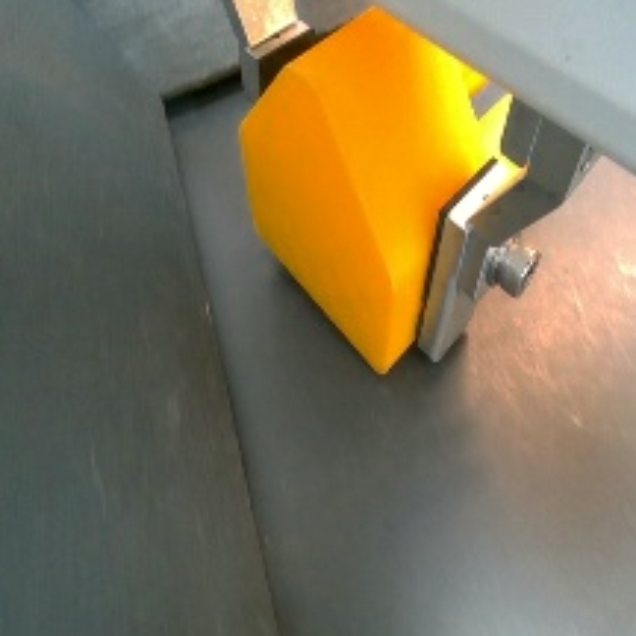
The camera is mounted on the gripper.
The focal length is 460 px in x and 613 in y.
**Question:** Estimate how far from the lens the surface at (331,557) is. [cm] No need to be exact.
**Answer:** Approximately 11 cm.

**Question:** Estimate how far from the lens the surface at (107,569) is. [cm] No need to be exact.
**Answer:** Approximately 8 cm.

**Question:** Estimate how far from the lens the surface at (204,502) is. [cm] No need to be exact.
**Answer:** Approximately 10 cm.

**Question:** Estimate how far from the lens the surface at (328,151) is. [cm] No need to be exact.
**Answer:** Approximately 12 cm.

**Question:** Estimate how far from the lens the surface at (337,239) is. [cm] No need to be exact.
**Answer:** Approximately 13 cm.

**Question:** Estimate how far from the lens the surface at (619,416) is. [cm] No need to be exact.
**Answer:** Approximately 12 cm.

